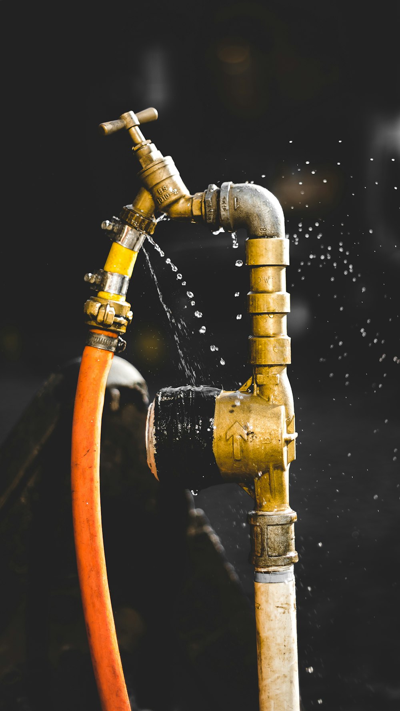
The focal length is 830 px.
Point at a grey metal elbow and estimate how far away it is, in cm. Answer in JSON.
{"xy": [244, 210], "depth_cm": 61.5}
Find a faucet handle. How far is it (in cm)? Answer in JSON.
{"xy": [128, 121], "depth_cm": 62.6}
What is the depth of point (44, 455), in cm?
69.2
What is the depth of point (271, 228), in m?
0.616
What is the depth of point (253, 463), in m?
0.618
